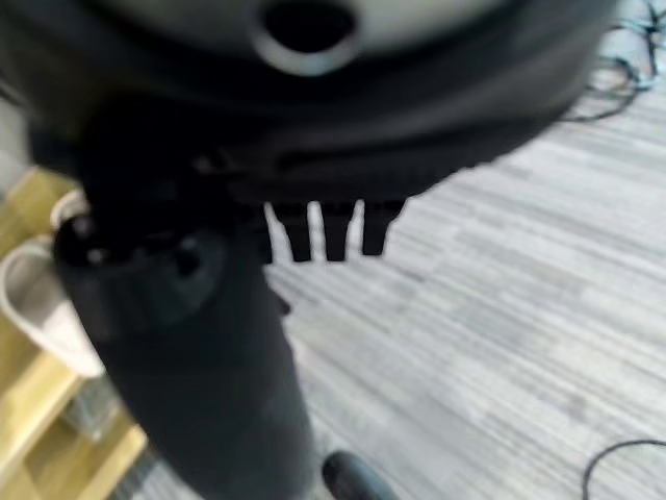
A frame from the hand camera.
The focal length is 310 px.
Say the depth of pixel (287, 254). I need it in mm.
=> 661 millimeters.
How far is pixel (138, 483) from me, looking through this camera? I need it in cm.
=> 52.8 centimeters.
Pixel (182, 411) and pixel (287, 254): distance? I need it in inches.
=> 23.1 inches.
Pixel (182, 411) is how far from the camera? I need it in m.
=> 0.080 meters.
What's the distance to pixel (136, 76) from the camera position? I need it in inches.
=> 1.8 inches.
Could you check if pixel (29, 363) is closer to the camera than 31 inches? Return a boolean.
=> True
